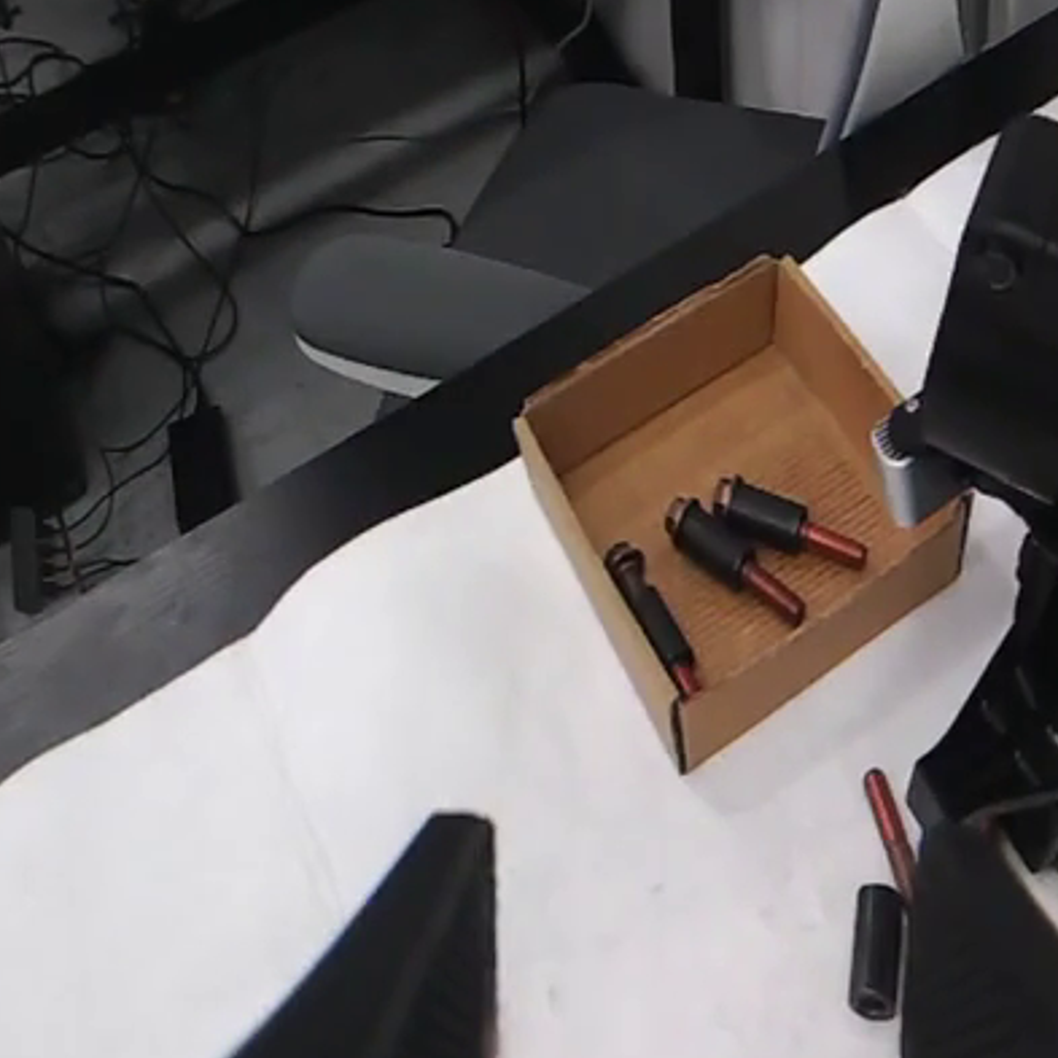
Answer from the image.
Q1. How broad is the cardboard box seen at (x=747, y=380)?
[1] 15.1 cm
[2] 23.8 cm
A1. [1] 15.1 cm

